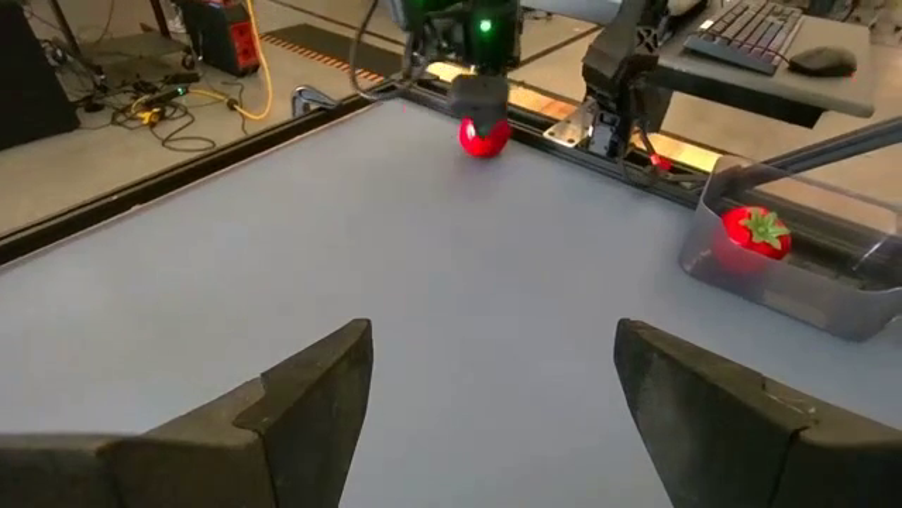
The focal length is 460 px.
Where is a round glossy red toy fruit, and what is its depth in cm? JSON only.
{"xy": [484, 147], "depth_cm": 61.8}
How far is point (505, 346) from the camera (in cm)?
40.2
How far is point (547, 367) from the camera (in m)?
0.39
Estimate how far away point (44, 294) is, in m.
0.41
